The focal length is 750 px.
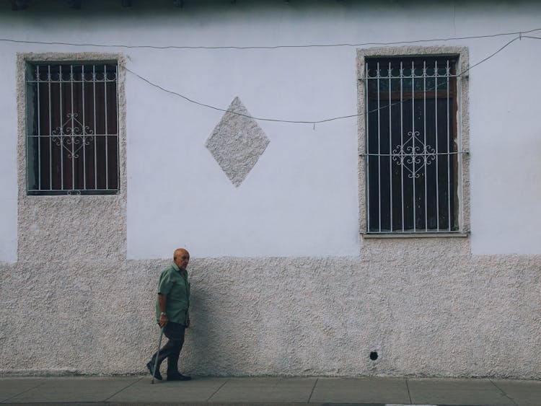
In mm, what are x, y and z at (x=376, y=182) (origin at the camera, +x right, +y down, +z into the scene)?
(1243, -244, 8773)

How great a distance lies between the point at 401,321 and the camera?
845 centimetres

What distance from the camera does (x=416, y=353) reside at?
27.6ft

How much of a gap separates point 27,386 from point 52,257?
1477 millimetres

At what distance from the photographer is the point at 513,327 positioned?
8344 millimetres

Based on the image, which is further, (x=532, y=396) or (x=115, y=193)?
(x=115, y=193)

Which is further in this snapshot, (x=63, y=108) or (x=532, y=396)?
(x=63, y=108)

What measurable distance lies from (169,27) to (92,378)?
418 centimetres

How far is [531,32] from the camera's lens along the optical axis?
8477mm

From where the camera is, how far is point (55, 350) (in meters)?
8.75

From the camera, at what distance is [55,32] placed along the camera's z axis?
350 inches

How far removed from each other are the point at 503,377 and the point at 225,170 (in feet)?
12.8

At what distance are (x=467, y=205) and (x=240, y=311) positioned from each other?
2845 millimetres

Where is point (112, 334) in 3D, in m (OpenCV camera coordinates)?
(-1.83, 1.52, 8.72)

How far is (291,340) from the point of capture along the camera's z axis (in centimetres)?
855

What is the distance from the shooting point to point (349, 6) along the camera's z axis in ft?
28.5

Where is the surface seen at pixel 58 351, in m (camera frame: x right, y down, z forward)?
(-2.47, 1.73, 8.75)

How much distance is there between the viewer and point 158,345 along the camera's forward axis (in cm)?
843

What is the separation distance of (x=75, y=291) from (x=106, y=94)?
93.5 inches

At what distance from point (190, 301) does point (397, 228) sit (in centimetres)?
255
